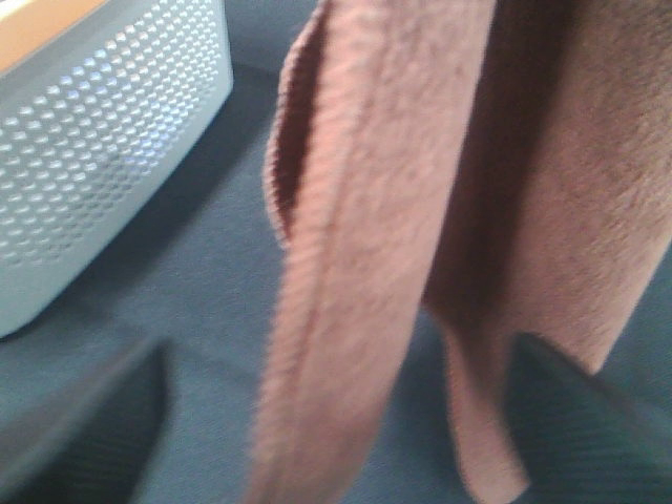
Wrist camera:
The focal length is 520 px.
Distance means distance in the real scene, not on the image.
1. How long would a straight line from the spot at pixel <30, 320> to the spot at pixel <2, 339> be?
They're about 0.02 m apart.
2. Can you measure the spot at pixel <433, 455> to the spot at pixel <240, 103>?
Somewhere around 0.35 m.
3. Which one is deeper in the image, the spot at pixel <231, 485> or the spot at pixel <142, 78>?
The spot at pixel <142, 78> is deeper.
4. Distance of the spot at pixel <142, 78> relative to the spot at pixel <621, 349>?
Around 0.37 m.
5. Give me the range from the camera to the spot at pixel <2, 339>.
Approximately 0.34 m.
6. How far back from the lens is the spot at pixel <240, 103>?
I'd say 0.51 m.
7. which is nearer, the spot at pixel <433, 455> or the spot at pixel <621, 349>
That would be the spot at pixel <433, 455>.
